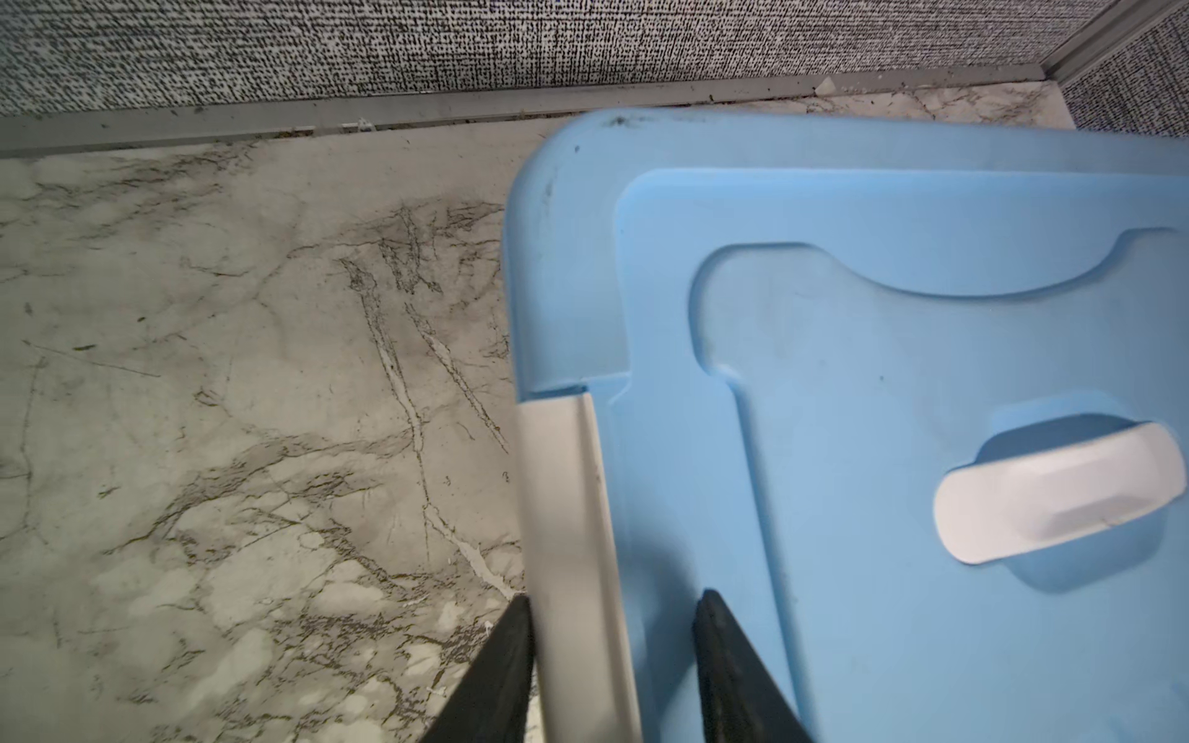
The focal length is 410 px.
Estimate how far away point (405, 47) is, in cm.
28.7
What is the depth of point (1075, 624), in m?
0.124
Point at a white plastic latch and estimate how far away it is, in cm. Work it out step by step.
Pixel: (565, 515)
Opposite edges: (525, 580), (616, 567)
Span in the image = √((616 - 525)² + (580 - 567)²) = 92 px
Physical span ≈ 1.9 cm
Depth = focal length × physical span / span in the image = 410 × 1.9 / 92 = 8.5 cm
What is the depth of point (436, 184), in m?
0.284
